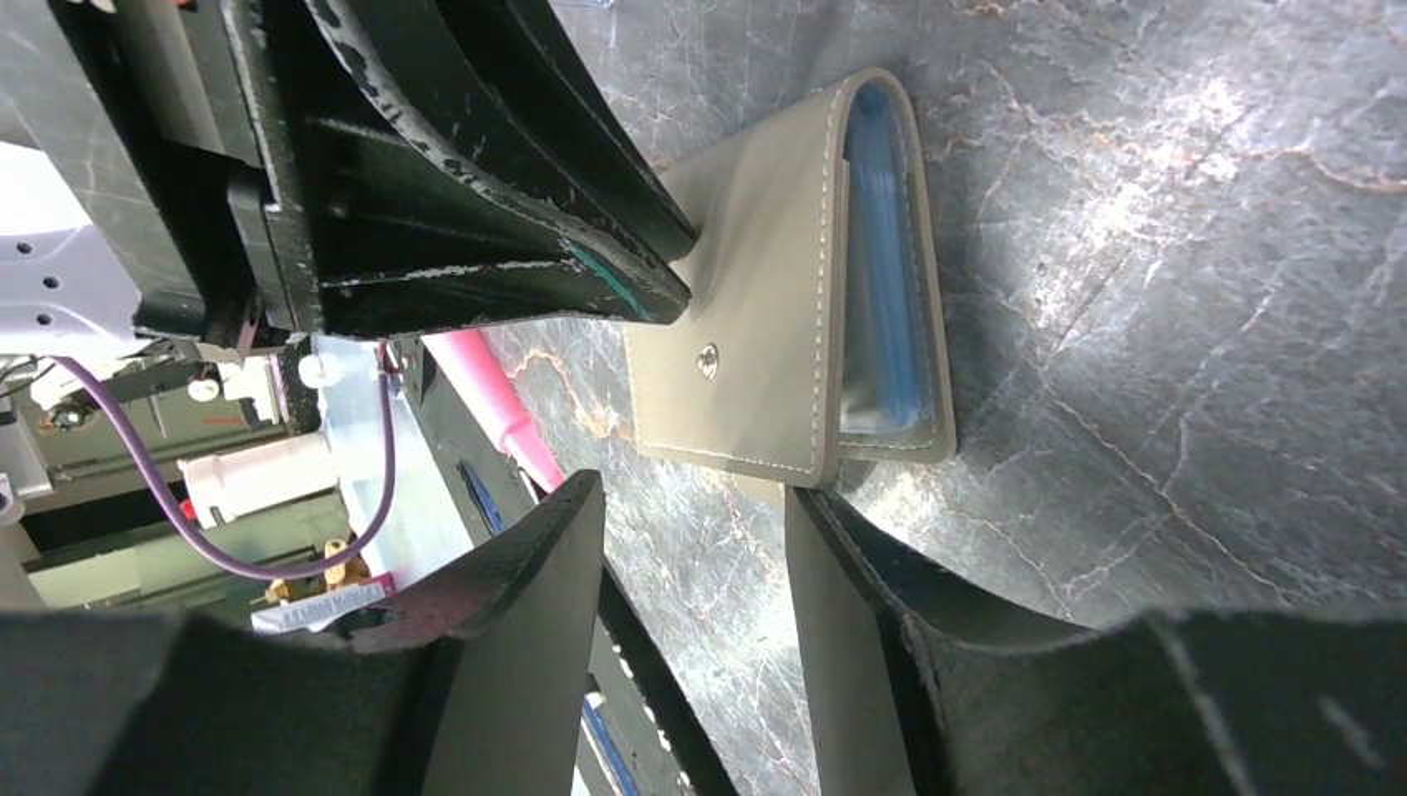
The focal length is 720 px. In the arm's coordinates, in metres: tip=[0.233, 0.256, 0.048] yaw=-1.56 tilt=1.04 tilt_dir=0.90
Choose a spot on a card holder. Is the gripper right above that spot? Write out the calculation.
Card holder: at (745, 385)
Going straight down, the gripper lands at: (731, 471)
Offset right in the image ≈ 0.000 m
Offset up in the image ≈ 0.019 m
Image right, in the arm's axes = (cos(yaw), sin(yaw)) = (cos(-1.56), sin(-1.56)) = (0.011, -1.000)
Image up, in the arm's axes = (-sin(yaw), cos(yaw)) = (1.000, 0.011)
Move = offset right × image right + offset up × image up = 0.000 × (0.011, -1.000) + 0.019 × (1.000, 0.011) = (0.019, 0.000) m
Goal = tip + move = (0.233, 0.256) + (0.019, 0.000) = (0.252, 0.256) m
Distance to move = √(0.019² + 0.000²) = 0.019 m
Lined up (within 0.02 m)? 0.019 < 0.02, so yes
